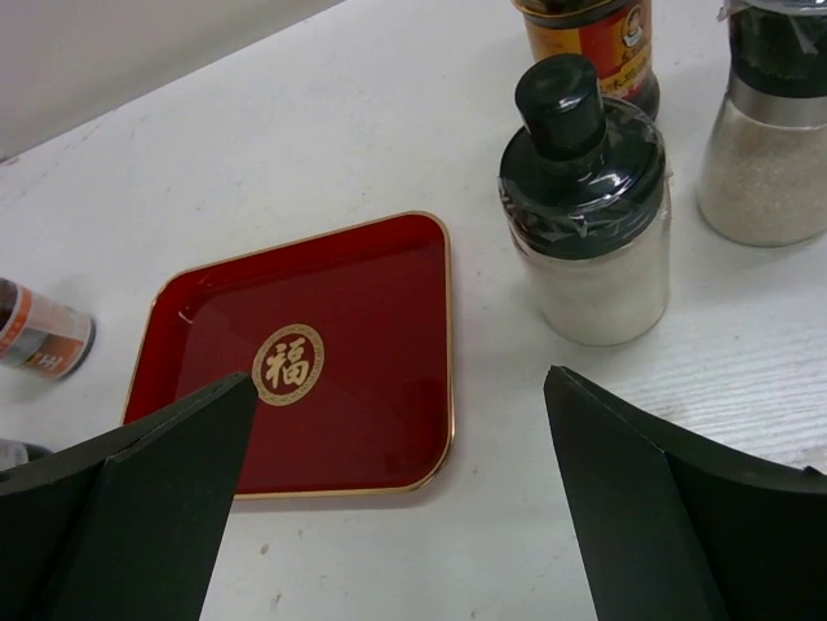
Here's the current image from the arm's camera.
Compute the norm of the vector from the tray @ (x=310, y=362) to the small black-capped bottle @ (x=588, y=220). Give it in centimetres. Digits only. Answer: 20.6
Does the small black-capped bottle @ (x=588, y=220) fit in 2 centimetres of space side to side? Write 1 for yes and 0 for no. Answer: 0
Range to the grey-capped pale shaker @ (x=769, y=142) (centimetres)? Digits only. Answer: 19.5
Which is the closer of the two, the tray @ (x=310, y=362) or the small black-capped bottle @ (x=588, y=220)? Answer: small black-capped bottle
